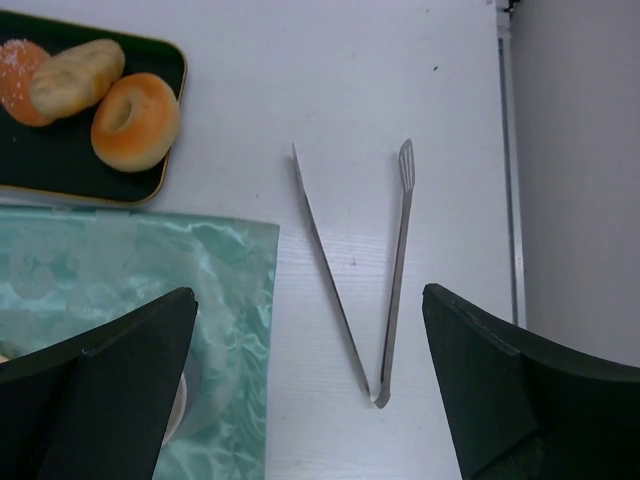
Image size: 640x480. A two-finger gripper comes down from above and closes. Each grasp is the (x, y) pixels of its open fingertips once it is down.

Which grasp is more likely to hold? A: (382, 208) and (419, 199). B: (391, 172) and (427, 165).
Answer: B

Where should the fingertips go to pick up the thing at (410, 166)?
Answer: [[398, 170], [420, 164]]

